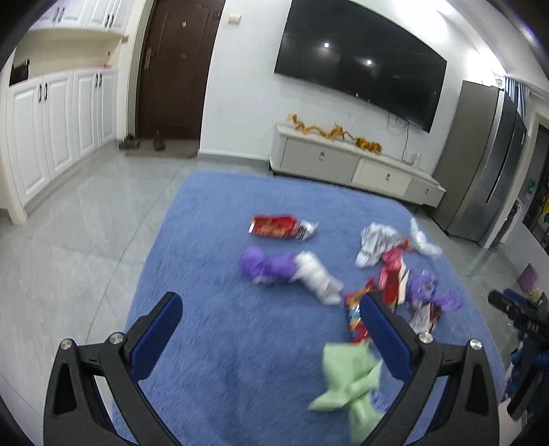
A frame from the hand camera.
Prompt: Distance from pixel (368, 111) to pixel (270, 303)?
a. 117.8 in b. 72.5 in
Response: b. 72.5 in

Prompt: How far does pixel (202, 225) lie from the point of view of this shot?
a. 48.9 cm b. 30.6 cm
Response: b. 30.6 cm

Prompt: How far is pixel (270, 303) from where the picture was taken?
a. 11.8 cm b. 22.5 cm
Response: b. 22.5 cm

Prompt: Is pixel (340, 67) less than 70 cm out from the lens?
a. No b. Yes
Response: a. No

